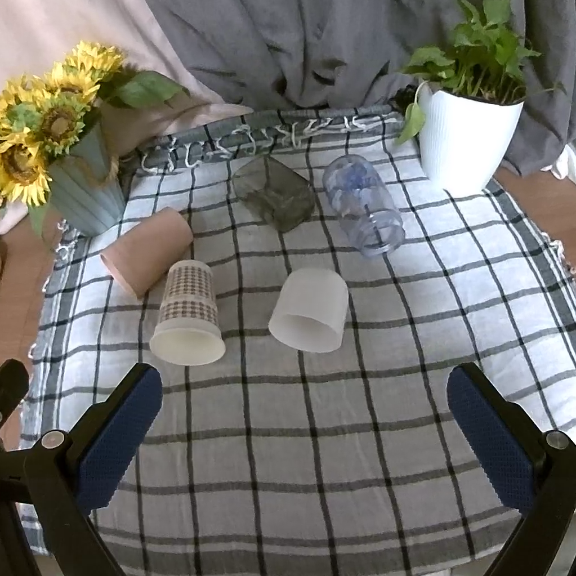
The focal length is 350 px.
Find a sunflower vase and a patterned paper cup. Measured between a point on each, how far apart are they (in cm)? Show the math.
Sunflower vase: at (74, 160), depth ~ 36.5 cm
Patterned paper cup: at (190, 310), depth ~ 31.1 cm
Offset in the image plane ~ 26.3 cm
Depth offset = 36.5 - 31.1 = 5.4 cm
Total distance = sqrt(offset in the image plane**2 + depth offset**2) = sqrt(26.3**2 + 5.4**2) = 26.8 cm
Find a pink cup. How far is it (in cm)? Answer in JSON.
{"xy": [149, 249], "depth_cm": 38.2}
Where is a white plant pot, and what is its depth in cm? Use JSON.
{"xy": [468, 136], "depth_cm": 36.7}
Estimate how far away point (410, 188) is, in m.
0.468
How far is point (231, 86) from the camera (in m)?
0.552
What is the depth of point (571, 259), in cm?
37.1
